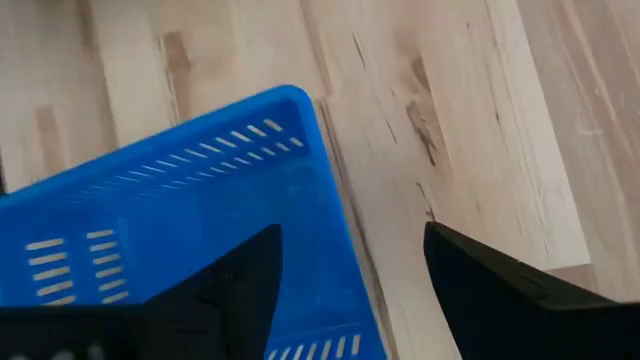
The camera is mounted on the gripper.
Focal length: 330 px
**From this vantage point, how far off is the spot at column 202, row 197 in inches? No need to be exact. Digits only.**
7

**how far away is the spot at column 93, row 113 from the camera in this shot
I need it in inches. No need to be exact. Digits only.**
8

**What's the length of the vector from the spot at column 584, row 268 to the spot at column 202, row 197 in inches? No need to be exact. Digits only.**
7

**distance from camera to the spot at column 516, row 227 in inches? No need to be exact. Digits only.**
6

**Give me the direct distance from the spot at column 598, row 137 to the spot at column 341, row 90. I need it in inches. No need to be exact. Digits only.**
4

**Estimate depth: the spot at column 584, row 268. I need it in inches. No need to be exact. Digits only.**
5

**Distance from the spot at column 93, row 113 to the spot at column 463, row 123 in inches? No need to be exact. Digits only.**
8

